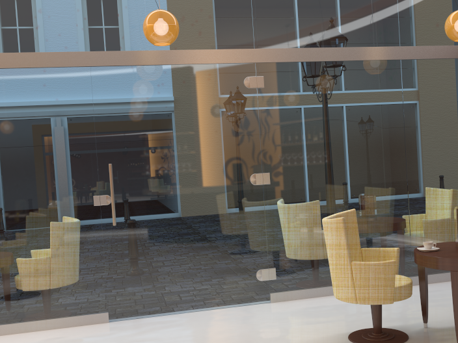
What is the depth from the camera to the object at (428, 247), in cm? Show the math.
Edges: (416, 249), (439, 248)
True size parallel to the image plane ~ 17.8 cm
Size in the image = sqrt((439 - 416)**2 + (249 - 248)**2) = 23 px
Focal length ~ 580 px
Depth = focal length * true size / size in the image = 580 * 17.8 / 23 = 448.9 cm
